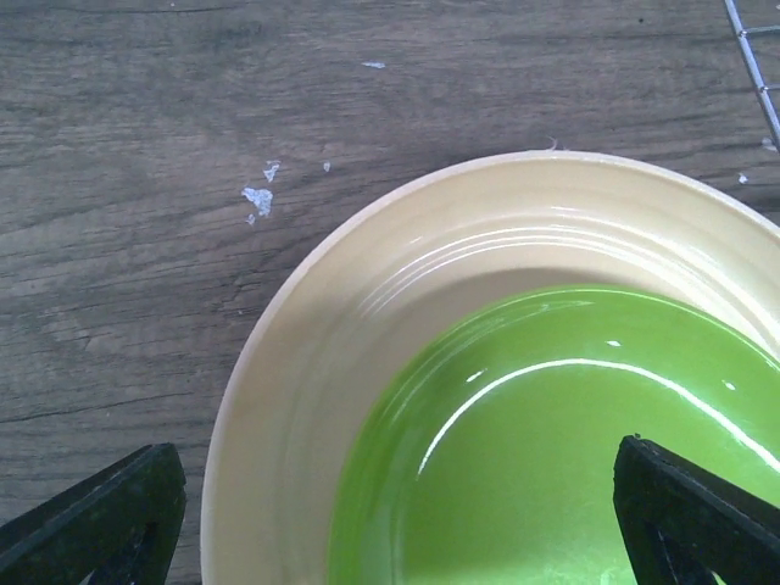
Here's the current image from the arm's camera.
If the dish rack at (746, 35) slid sideways at a constant speed, which way, right or left, would get it out of the photo sooner? right
If I push the dish rack at (746, 35) from its right side, will it move away from the centre or toward the centre of the photo? toward the centre
